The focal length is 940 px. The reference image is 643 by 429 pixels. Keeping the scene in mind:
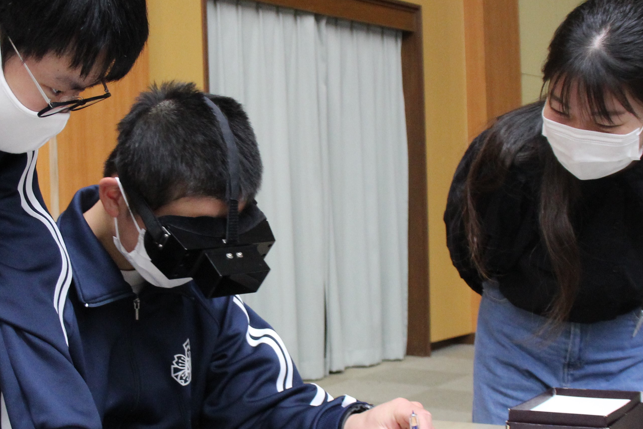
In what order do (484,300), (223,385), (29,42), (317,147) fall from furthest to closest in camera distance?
(317,147), (484,300), (223,385), (29,42)

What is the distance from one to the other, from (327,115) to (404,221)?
3.21 feet

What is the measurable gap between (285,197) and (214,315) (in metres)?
3.62

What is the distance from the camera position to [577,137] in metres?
1.55

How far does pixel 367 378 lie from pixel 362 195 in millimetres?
1126

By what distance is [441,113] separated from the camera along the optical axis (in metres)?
6.36

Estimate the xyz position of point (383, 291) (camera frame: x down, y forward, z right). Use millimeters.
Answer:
(476, 5869, 381)

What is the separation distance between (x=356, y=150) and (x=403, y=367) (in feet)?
4.34

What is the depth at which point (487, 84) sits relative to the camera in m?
6.55

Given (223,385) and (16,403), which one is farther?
(223,385)

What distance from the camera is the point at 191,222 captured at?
127 cm

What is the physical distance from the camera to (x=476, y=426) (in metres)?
1.61

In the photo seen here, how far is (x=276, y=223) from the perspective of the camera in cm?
504

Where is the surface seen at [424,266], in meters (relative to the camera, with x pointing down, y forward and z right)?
(0.34, 6.07, 0.65)

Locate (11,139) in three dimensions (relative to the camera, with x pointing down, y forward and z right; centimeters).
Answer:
(-8, 104, -35)

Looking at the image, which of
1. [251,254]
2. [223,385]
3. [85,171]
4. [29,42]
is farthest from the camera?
[85,171]

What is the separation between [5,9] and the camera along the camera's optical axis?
0.94m

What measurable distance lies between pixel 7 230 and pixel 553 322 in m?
0.93

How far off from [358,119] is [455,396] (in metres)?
1.82

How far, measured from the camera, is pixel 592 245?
1.61 metres

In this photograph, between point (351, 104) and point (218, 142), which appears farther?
point (351, 104)

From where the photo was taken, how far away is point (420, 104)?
20.0 feet

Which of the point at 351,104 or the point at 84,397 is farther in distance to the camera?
the point at 351,104
